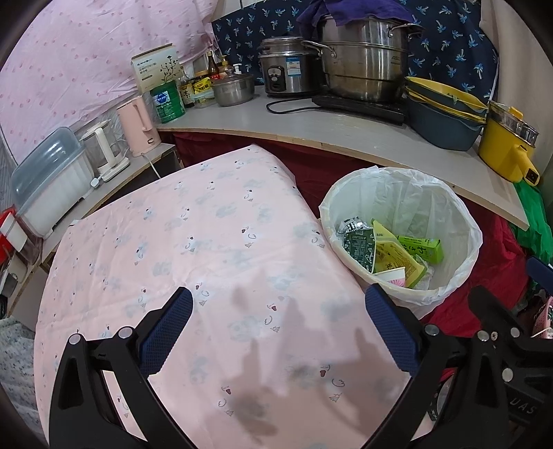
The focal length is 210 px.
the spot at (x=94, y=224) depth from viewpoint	40.4 centimeters
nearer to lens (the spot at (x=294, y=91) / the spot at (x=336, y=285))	the spot at (x=336, y=285)
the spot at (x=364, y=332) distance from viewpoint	18.4 centimeters
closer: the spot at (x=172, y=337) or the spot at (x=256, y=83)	the spot at (x=172, y=337)
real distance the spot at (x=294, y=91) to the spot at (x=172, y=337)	82.9 centimeters
